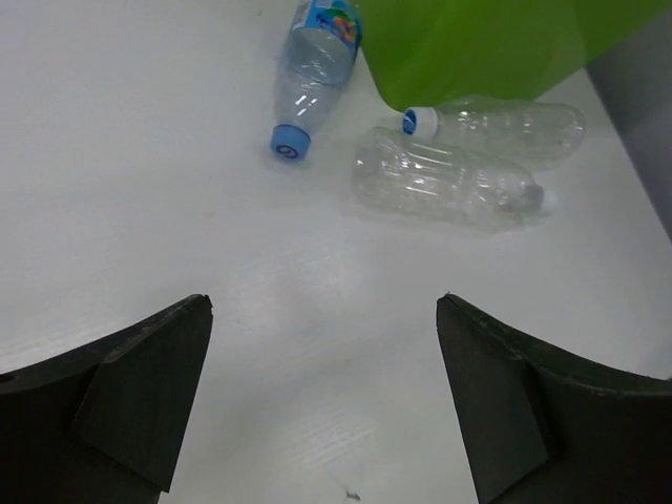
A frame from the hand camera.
The distance from the blue-labelled bottle seen at (313, 75) to the bin seen at (473, 41) is 0.132 m.
Of the two, the spot at (496, 455) and the bin seen at (473, 41), the farther is the bin seen at (473, 41).
Along the camera's viewing axis, the spot at (443, 255) is 0.397 m out.
From the lens, the blue-labelled bottle seen at (313, 75) is about 0.347 m away.
The distance from the camera to the spot at (156, 90) comes out to 0.334 m.
The camera is separated from the spot at (526, 64) by 0.388 m.
